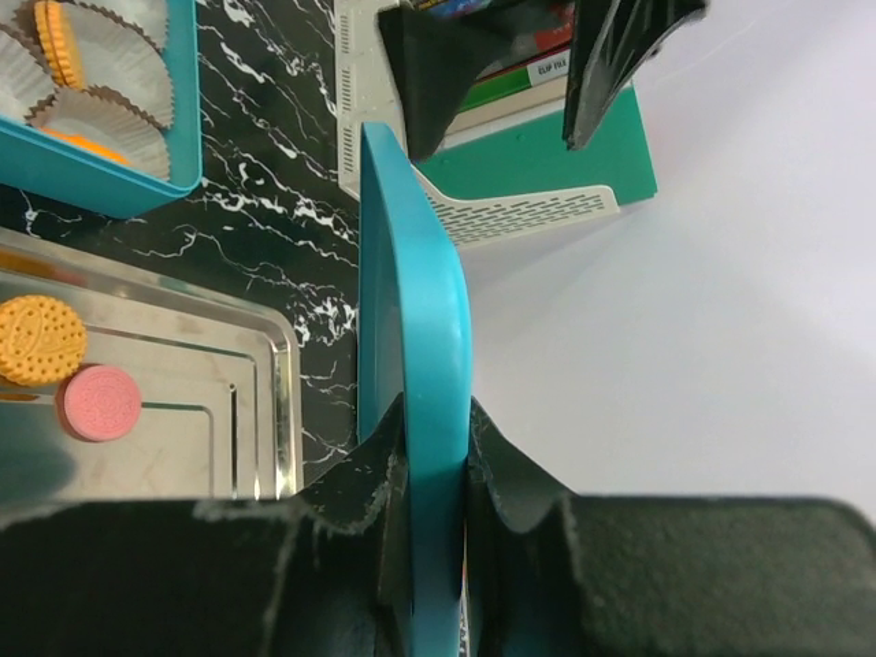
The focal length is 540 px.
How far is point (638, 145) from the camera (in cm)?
57.4
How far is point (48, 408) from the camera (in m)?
0.289
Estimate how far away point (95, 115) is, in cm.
32.0
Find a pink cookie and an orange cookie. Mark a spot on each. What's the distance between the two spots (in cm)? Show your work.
Pink cookie: at (101, 400), depth: about 30.8 cm
Orange cookie: at (44, 341), depth: about 28.0 cm
Offset across the image: about 3.7 cm
Depth offset = 30.8 - 28.0 = 2.8 cm
Straight-line distance = sqrt(offset across the image^2 + depth offset^2) = sqrt(3.7^2 + 2.8^2) = 4.6 cm
